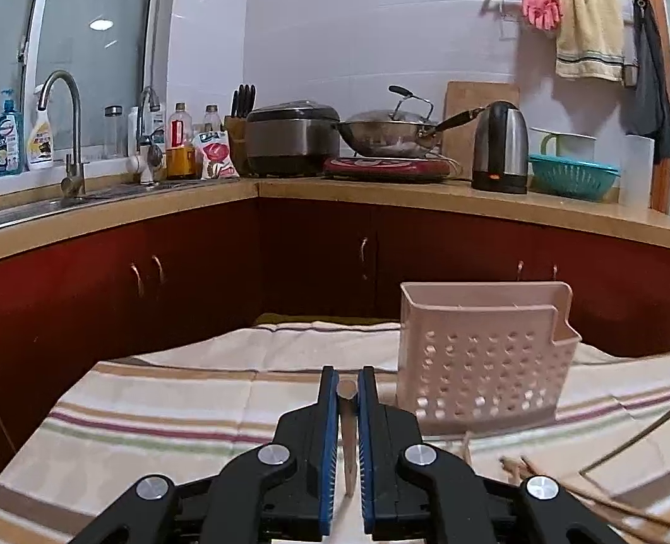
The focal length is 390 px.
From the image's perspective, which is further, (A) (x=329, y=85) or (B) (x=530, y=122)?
(A) (x=329, y=85)

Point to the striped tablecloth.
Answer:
(146, 431)

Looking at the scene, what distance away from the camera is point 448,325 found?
1.021ft

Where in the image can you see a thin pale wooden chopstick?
(348, 443)

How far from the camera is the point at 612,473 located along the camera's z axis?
0.268 m

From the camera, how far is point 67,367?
58.4cm

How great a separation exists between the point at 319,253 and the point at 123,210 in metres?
0.490

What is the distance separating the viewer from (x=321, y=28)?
1.384 meters

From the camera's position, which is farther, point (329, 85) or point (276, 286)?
point (329, 85)

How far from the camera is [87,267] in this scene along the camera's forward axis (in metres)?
0.612

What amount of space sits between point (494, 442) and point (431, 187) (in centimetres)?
68.7

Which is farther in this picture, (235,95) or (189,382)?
(235,95)

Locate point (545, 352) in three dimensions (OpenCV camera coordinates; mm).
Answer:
(198, 75, 323)

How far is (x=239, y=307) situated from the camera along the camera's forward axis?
1020mm

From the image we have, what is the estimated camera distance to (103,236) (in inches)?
24.95

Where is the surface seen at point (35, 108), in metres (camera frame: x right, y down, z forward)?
(-0.954, -0.526, 0.881)

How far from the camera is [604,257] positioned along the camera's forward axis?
64.5 centimetres

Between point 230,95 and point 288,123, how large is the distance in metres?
0.712

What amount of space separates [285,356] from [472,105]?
107.5 cm
